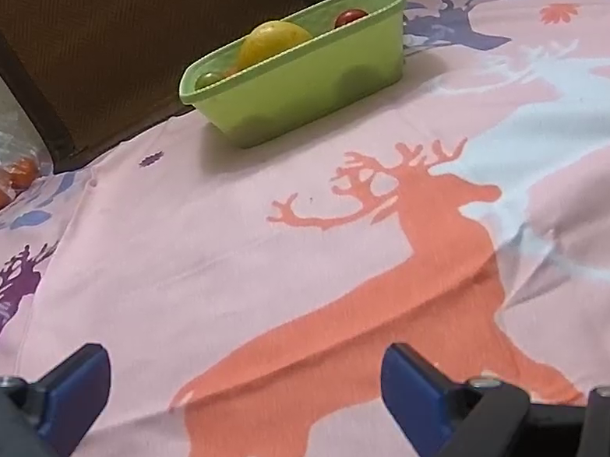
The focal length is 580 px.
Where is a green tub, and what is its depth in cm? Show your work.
Position in the image: (319, 82)
Endpoints: (197, 112), (404, 20)
Size in the image = sqrt((404 - 197)^2 + (112 - 20)^2) = 227 px
Real size: about 15.7 cm
Distance = focal length * real size / size in the image = 580 * 15.7 / 227 = 40.1 cm
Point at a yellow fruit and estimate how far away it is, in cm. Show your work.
Position in the image: (273, 40)
Endpoints: (238, 54), (298, 25)
Size in the image = sqrt((298 - 238)^2 + (54 - 25)^2) = 67 px
Real size: about 4.9 cm
Distance = focal length * real size / size in the image = 580 * 4.9 / 67 = 42.4 cm
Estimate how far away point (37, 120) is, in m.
0.705
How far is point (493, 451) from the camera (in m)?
0.069
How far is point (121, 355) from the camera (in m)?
0.267
